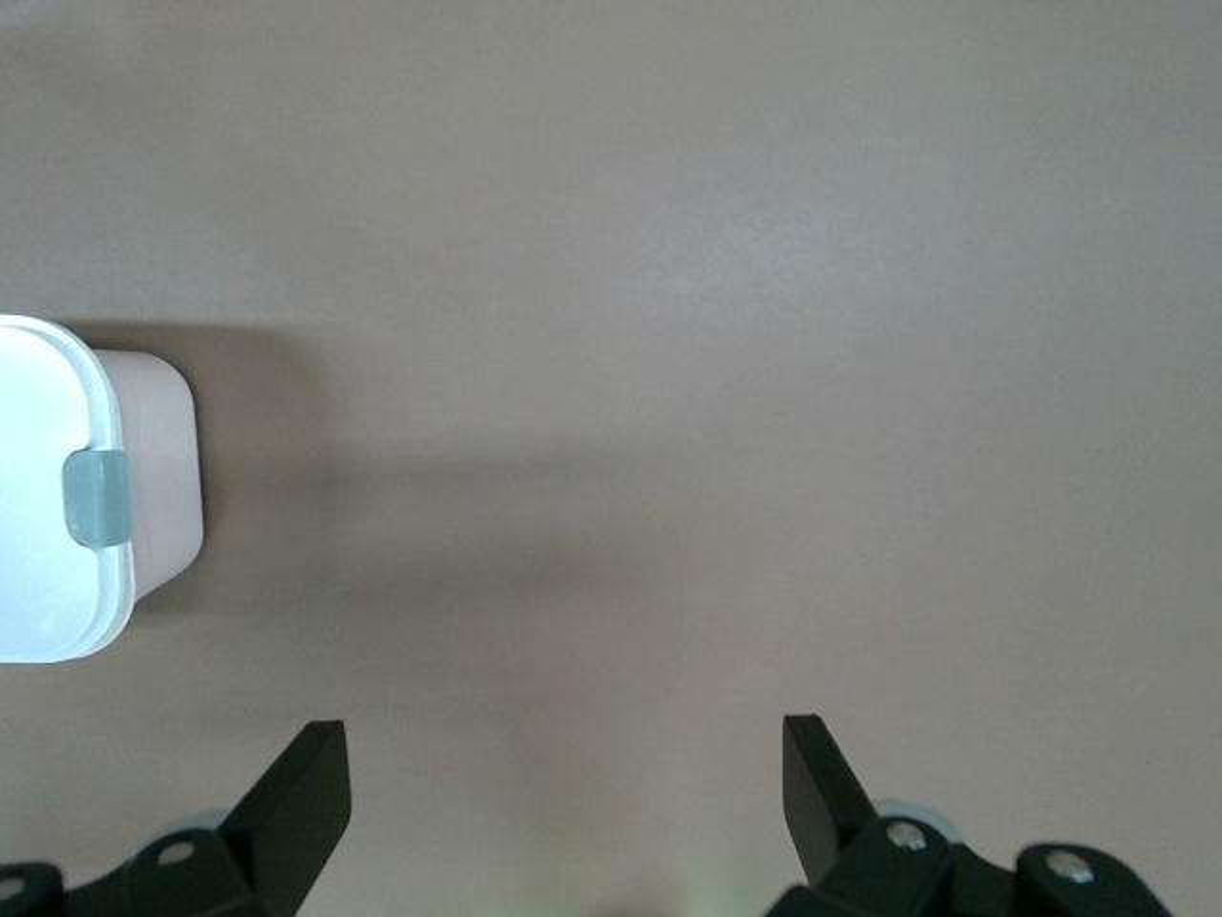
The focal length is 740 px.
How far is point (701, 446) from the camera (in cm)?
62.1
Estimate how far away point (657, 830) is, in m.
0.68
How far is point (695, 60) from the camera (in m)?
0.57
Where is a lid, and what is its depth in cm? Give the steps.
Location: (65, 516)
Endpoints: (66, 331), (66, 658)
Span in pixels = 658 - 331 = 327 px
Physical span ≈ 22.8 cm
Depth = focal length × physical span / span in pixels = 740 × 22.8 / 327 = 51.6 cm
